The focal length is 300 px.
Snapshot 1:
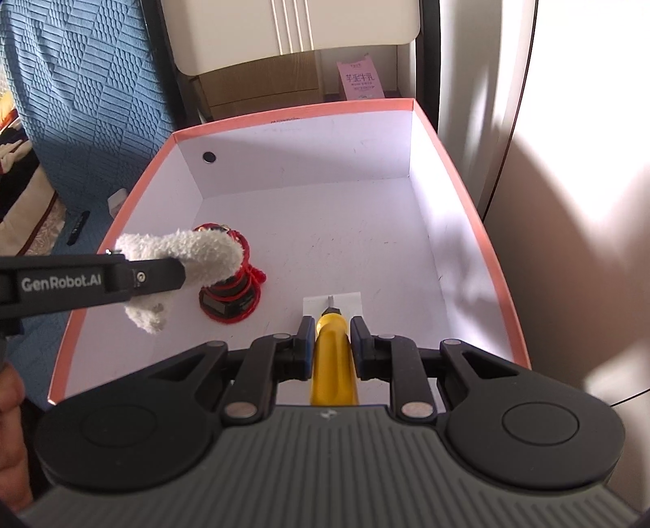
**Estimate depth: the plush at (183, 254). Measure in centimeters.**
15.9

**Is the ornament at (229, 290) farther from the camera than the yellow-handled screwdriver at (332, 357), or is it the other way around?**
ornament

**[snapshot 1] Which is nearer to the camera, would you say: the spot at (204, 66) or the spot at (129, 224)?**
spot at (129, 224)

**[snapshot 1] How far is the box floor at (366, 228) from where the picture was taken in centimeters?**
34.8

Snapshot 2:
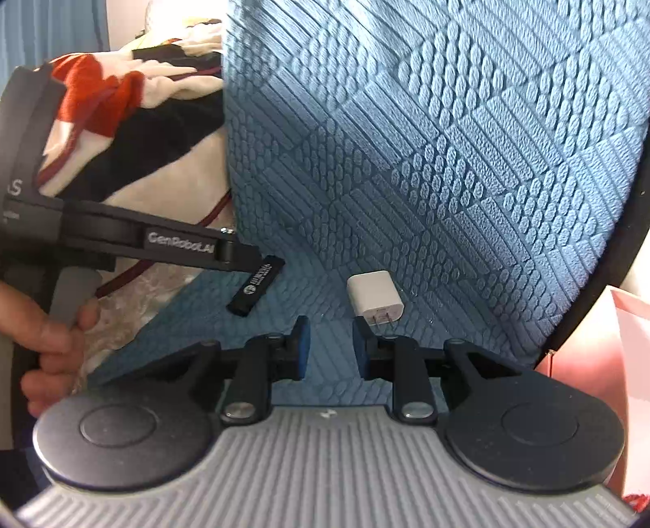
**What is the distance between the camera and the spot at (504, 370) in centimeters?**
6.9

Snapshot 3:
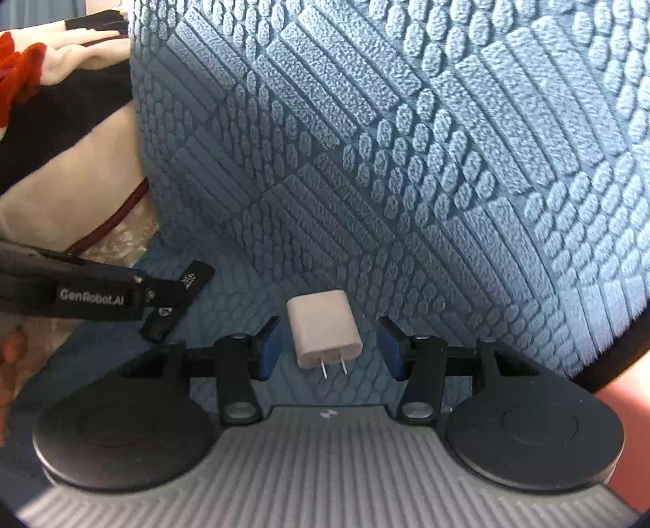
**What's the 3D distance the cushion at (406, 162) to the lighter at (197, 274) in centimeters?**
19.0

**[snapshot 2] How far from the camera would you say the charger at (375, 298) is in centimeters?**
26.7

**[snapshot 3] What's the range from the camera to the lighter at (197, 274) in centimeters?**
23.6

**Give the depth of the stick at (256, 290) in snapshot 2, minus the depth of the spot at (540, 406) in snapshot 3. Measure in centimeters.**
24.8

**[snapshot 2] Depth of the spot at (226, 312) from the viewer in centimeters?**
28.0

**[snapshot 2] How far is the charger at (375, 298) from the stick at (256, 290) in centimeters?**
11.9

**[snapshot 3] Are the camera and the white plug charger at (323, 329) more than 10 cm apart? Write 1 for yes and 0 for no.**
1

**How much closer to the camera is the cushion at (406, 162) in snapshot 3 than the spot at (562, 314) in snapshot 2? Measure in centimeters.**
6.4

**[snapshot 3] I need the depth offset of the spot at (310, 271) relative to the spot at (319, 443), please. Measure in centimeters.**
16.0

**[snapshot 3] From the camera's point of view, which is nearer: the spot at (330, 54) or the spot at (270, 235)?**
spot at (330, 54)

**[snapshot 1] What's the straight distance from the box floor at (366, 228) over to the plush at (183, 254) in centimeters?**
22.9

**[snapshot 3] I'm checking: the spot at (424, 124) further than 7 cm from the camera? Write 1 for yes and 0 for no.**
1

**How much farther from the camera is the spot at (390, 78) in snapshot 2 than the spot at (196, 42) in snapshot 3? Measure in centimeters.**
5.5

